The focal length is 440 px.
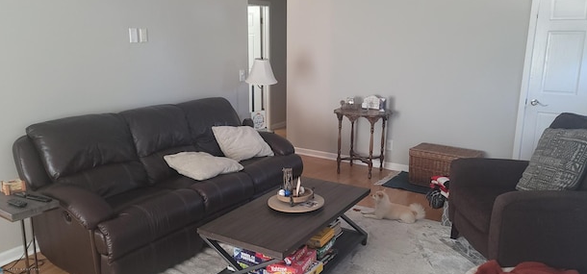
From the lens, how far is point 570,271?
2.29 metres

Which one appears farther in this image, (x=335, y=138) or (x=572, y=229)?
(x=335, y=138)

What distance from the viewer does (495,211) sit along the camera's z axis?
8.21ft

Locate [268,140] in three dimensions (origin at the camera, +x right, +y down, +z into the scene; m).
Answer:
(-0.23, 0.04, 4.08)

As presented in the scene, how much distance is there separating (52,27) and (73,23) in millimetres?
162

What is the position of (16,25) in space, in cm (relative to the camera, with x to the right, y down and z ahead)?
(-177, -72, 285)

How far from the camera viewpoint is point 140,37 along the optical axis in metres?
3.65

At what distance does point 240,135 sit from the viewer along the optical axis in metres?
3.87

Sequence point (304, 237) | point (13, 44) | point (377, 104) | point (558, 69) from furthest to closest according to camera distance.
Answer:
1. point (377, 104)
2. point (558, 69)
3. point (13, 44)
4. point (304, 237)

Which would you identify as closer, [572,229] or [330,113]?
[572,229]

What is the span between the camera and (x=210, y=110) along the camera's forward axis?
157 inches

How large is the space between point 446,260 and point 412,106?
7.59ft

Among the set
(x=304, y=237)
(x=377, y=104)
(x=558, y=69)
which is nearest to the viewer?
(x=304, y=237)

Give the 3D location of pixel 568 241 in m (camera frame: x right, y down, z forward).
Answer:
(1.51, 0.58, 2.46)

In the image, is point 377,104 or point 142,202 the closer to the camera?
point 142,202

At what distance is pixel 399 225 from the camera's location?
138 inches

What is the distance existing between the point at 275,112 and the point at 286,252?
5.24m

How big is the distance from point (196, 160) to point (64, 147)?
89 cm

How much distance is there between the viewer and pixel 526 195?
8.02 ft

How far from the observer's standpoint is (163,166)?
3342 millimetres

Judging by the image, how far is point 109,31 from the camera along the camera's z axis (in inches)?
134

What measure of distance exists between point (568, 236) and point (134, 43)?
330 cm

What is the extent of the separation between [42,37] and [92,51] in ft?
1.23
